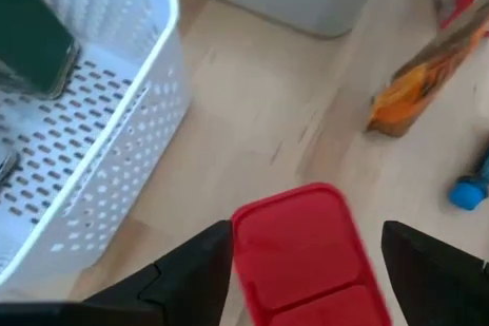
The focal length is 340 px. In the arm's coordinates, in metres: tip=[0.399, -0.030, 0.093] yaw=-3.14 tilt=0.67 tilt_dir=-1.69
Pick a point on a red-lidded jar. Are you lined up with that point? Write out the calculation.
Red-lidded jar: at (307, 273)
Going straight down, the gripper lands at: (303, 244)
Offset right in the image ≈ 0.002 m
Offset up in the image ≈ -0.010 m
Image right, in the arm's axes = (cos(yaw), sin(yaw)) = (cos(-3.14), sin(-3.14)) = (-1.000, -0.002)
Image up, in the arm's axes = (-sin(yaw), cos(yaw)) = (0.002, -1.000)
Move = offset right * image right + offset up * image up = 0.002 * (-1.000, -0.002) + (-0.010) * (0.002, -1.000) = (-0.002, 0.010) m
New position = tip + move = (0.399, -0.030) + (-0.002, 0.010) = (0.397, -0.020) m
Length of the move = sqrt((-0.002)^2 + 0.010^2) = 0.010 m
Lined up (within 0.02 m)? 0.010 < 0.02, so yes
